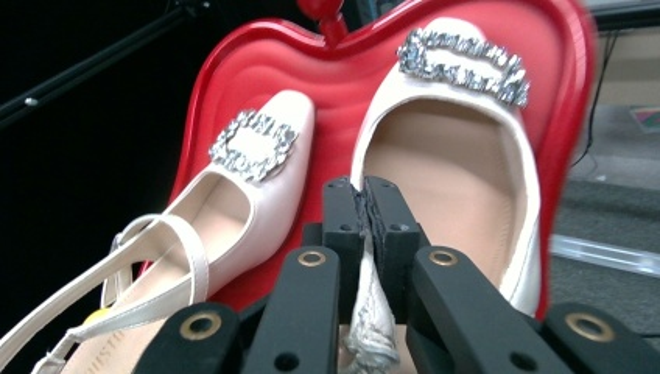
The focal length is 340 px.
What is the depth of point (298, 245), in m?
0.215
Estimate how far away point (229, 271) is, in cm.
19.2
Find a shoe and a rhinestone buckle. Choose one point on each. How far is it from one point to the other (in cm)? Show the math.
Shoe: pixel (221, 229), depth ≈ 22.9 cm
Rhinestone buckle: pixel (252, 144), depth ≈ 20.3 cm
Difference in the image plane ≈ 6.1 cm
Depth difference = 22.9 - 20.3 = 2.6 cm
Straight-line distance = √(difference in the image plane² + depth difference²) = √(6.1² + 2.6²) = 6.6 cm
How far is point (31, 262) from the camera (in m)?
0.888
